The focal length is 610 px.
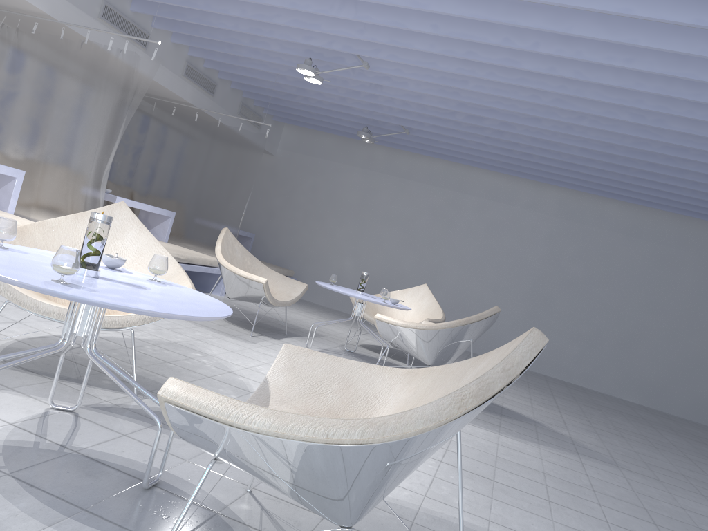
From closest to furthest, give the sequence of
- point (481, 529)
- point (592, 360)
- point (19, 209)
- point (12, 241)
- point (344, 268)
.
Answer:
point (481, 529) < point (12, 241) < point (19, 209) < point (592, 360) < point (344, 268)

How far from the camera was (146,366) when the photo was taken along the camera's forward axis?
305 cm

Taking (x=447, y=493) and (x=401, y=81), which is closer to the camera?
(x=447, y=493)

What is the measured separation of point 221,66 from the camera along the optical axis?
7.00m

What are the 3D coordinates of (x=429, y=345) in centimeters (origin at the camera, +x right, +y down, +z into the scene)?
(53, 56, 428)

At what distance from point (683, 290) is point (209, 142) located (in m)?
6.24

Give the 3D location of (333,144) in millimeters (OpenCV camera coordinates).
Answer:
(-309, -1830, 9301)

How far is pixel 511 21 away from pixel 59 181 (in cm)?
353

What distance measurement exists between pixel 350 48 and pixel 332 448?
454cm

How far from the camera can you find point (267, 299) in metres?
4.80

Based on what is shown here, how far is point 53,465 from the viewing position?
5.70 feet

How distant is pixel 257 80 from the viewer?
726 cm

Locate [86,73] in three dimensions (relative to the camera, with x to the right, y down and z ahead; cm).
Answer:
(-209, -150, 478)

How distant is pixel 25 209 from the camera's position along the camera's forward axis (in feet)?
16.0

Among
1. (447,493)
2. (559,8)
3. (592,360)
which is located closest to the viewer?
(447,493)

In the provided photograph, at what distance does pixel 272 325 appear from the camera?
18.5 feet

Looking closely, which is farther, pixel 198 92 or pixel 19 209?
pixel 198 92

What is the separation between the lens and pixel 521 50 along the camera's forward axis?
4111 mm

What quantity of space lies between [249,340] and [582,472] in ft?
7.97

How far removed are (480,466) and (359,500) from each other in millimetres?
1851

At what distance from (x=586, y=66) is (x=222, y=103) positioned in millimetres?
4739

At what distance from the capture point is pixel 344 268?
913 centimetres
